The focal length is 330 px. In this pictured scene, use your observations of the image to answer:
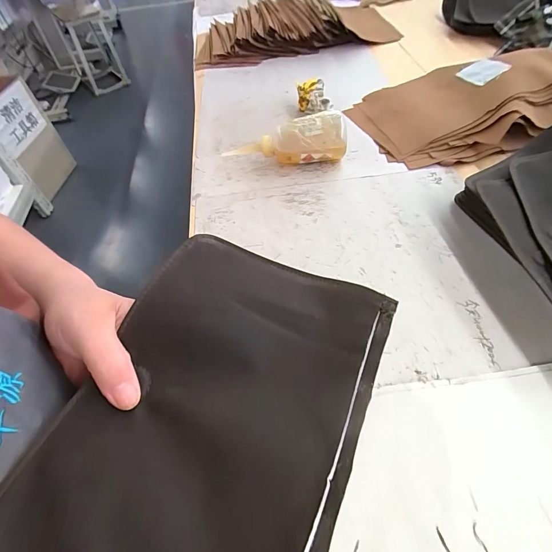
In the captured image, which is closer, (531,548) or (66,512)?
(66,512)

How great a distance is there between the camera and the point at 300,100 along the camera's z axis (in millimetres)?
580

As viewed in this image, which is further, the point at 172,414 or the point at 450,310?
the point at 450,310

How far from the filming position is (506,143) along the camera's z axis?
46.8cm

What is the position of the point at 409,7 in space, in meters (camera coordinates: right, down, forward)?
(0.380, -0.765, 0.954)

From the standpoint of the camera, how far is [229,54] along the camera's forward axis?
2.409 ft

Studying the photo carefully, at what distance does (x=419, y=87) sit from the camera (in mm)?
579

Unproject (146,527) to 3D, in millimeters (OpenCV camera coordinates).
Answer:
(-60, 117, 155)

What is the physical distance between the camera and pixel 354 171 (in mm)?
489

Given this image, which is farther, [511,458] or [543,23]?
[543,23]

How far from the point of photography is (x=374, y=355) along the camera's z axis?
185 millimetres

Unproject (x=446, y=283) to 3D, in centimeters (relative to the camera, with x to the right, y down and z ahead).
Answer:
(18.2, 0.8, 35.7)

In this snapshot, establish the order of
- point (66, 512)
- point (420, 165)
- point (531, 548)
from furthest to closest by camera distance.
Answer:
1. point (420, 165)
2. point (531, 548)
3. point (66, 512)

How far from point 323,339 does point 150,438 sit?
4.32 inches

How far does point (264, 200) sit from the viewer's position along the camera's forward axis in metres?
0.456

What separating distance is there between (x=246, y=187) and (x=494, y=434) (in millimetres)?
392

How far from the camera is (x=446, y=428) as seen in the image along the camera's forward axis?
0.272 metres

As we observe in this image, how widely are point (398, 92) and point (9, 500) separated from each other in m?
0.704

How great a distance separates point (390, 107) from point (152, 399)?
58.8 cm

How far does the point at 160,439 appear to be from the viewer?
178 millimetres

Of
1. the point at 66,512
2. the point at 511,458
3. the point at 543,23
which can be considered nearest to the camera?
the point at 66,512

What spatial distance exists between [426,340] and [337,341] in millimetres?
164

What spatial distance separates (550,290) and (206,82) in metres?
0.700
